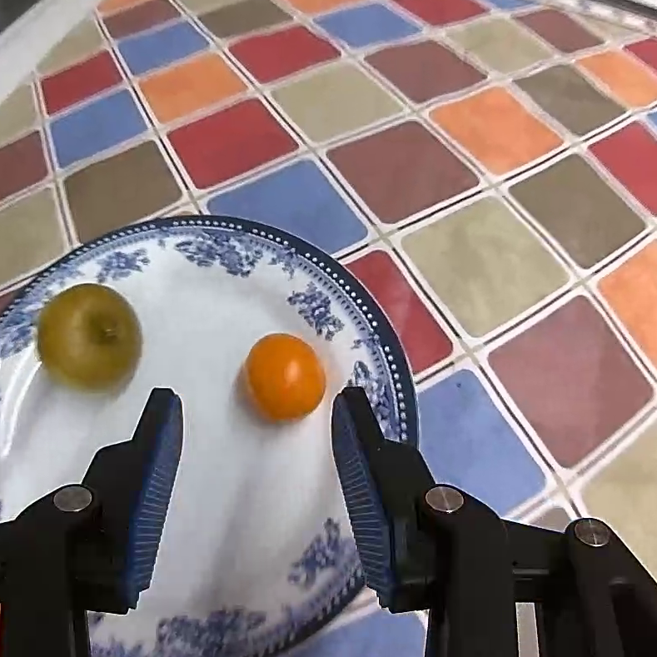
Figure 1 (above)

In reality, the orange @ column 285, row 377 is 3.4 centimetres wide.
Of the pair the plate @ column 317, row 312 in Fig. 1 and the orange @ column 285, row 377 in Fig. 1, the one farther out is the plate.
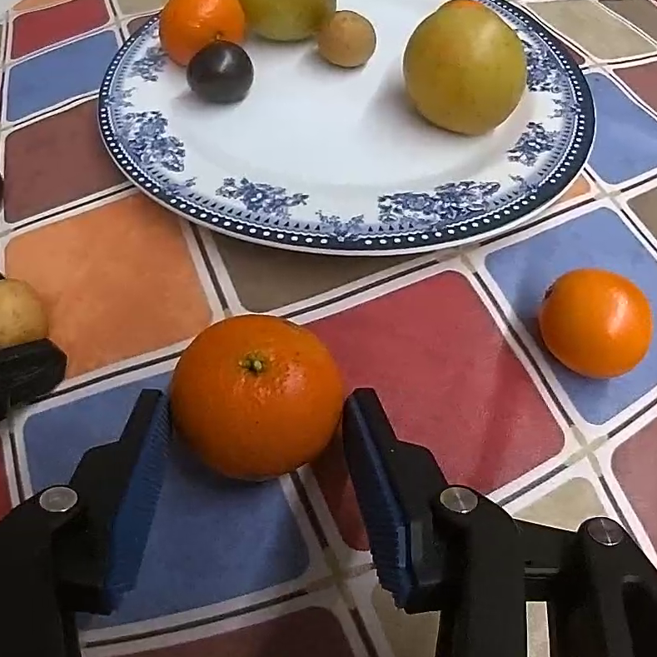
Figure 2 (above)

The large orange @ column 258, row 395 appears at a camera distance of 10.4 centimetres.
